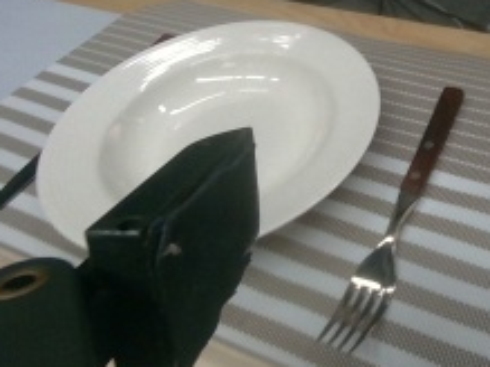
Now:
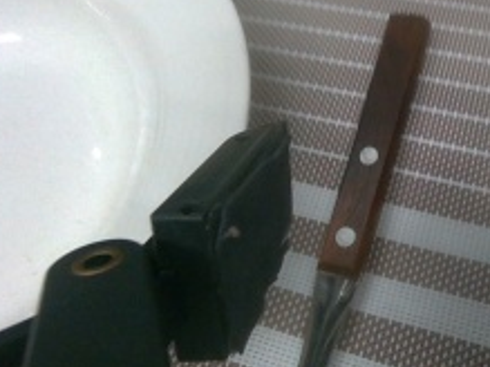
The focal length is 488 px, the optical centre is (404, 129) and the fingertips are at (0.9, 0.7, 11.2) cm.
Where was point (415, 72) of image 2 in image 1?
[454, 115]
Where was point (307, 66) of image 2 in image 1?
[399, 108]
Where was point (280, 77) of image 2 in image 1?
[384, 112]
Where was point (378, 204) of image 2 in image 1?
[430, 169]
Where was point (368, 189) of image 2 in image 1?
[425, 160]
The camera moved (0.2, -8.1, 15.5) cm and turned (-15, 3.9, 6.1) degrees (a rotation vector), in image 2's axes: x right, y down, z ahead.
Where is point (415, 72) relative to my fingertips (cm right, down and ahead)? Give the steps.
Match in image 1: (454, 115)
Lens distortion: small
With the camera's turn undone = (454, 115) rotated by (15, -3.9, -6.1) degrees = (413, -20)
Shift in y = -20 − 72 = -92 px
Pixels from centre = -20 − 129 = -149 px
Depth = (focal length × move down − pixels from centre × move ahead) / shift = (488 × (-8.1) − (-149) × 15.5) / (-92) = (-3952.8 − (-2309.5)) / (-92) = -1643.3 / (-92) = 17.9 cm
Right of the camera = (x − centre x) × depth / focal length = (415 − 404) × 17.9 / 488 = 0.4 cm
Down from the camera = (y − centre y) × depth / focal length = (72 − 129) × 17.9 / 488 = -2.1 cm
Offset = (right, down, depth) − fingertips = (0.4, -2.1, 17.9) − (0.9, 0.7, 11.2) = (-0.5, -2.8, 6.7) cm
Between the fingers? no
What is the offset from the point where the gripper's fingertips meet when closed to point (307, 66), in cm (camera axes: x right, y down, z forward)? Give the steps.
Match in image 1: (399, 108)
Lens distortion: small
With the camera's turn undone = (399, 108) rotated by (15, -3.9, -6.1) degrees = (355, -22)
Shift in y = -22 − 66 = -88 px
Pixels from centre = -22 − 129 = -151 px
Depth = (focal length × move down − pixels from centre × move ahead) / shift = (488 × (-8.1) − (-151) × 15.5) / (-88) = (-3952.8 − (-2340.5)) / (-88) = -1612.3 / (-88) = 18.3 cm
Right of the camera = (x − centre x) × depth / focal length = (307 − 404) × 18.3 / 488 = -3.6 cm
Down from the camera = (y − centre y) × depth / focal length = (66 − 129) × 18.3 / 488 = -2.4 cm
Offset = (right, down, depth) − fingertips = (-3.6, -2.4, 18.3) − (0.9, 0.7, 11.2) = (-4.5, -3.1, 7.1) cm
Between the fingers? no
